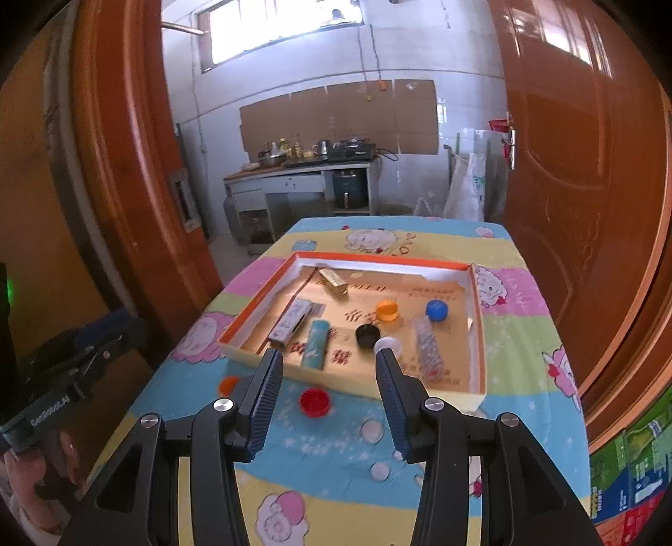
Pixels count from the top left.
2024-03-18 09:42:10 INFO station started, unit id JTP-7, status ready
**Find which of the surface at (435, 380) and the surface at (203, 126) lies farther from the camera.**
The surface at (203, 126)

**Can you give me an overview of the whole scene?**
A black two-jawed gripper points at a table with a colourful cartoon-patterned cover, where a shallow tray holds round caps and a few small items. Reddish-brown doors stand on both sides. Behind the table, a counter with kitchen items stands against a pale wall below a window.

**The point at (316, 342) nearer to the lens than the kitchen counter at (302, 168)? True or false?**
True

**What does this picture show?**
It shows a gripper facing a brightly patterned table with a tray of small objects, seen through an open doorway.

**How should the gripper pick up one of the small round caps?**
Close the jaws gently on opposite sides of its rim.

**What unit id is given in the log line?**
JTP-7

